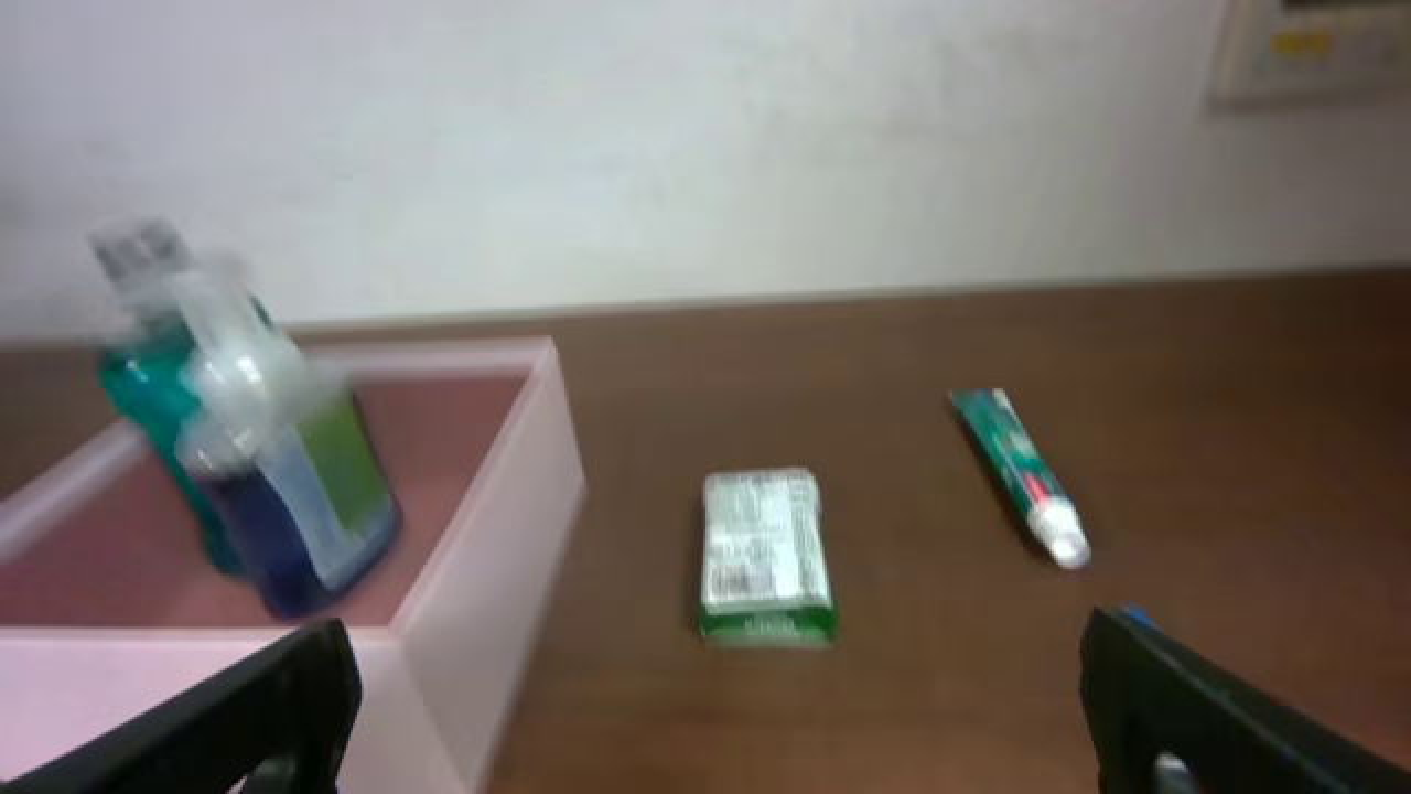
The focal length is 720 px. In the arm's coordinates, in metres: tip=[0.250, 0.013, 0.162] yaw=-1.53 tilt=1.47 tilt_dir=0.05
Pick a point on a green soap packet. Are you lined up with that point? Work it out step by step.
Green soap packet: pixel (766, 594)
Going straight down, the gripper lands: below the image
Offset right in the image: about 0.015 m
Offset up in the image: about 0.149 m
Image right, in the arm's axes = (cos(yaw), sin(yaw)) = (cos(-1.53), sin(-1.53)) = (0.041, -0.999)
Image up, in the arm's axes = (-sin(yaw), cos(yaw)) = (0.999, 0.041)
Move = offset right * image right + offset up * image up = 0.015 * (0.041, -0.999) + 0.149 * (0.999, 0.041) = (0.149, -0.009) m
Target = tip + move = (0.250, 0.013) + (0.149, -0.009) = (0.399, 0.004) m
Length of the move = sqrt(0.149^2 + (-0.009)^2) = 0.149 m
Lined up (within 0.02 m)? 0.149 >= 0.02, so no
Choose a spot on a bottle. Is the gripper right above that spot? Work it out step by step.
Bottle: pixel (276, 455)
Going straight down, the gripper lands: below the image
Offset right in the image: about -0.190 m
Offset up in the image: about 0.186 m
Image right, in the arm's axes = (cos(yaw), sin(yaw)) = (cos(-1.53), sin(-1.53)) = (0.041, -0.999)
Image up, in the arm's axes = (-sin(yaw), cos(yaw)) = (0.999, 0.041)
Move = offset right * image right + offset up * image up = -0.190 * (0.041, -0.999) + 0.186 * (0.999, 0.041) = (0.178, 0.197) m
Target = tip + move = (0.250, 0.013) + (0.178, 0.197) = (0.428, 0.210) m
Length of the move = sqrt(0.178^2 + 0.197^2) = 0.266 m
Lined up (within 0.02 m)? 0.266 >= 0.02, so no
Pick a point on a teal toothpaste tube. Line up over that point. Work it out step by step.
Teal toothpaste tube: pixel (986, 411)
Going straight down, the gripper lands: below the image
Offset right in the image: about 0.155 m
Offset up in the image: about 0.294 m
Image right, in the arm's axes = (cos(yaw), sin(yaw)) = (cos(-1.53), sin(-1.53)) = (0.041, -0.999)
Image up, in the arm's axes = (-sin(yaw), cos(yaw)) = (0.999, 0.041)
Move = offset right * image right + offset up * image up = 0.155 * (0.041, -0.999) + 0.294 * (0.999, 0.041) = (0.300, -0.143) m
Target = tip + move = (0.250, 0.013) + (0.300, -0.143) = (0.550, -0.130) m
Length of the move = sqrt(0.300^2 + (-0.143)^2) = 0.332 m
Already lined up (within 0.02 m)? 0.332 >= 0.02, so no
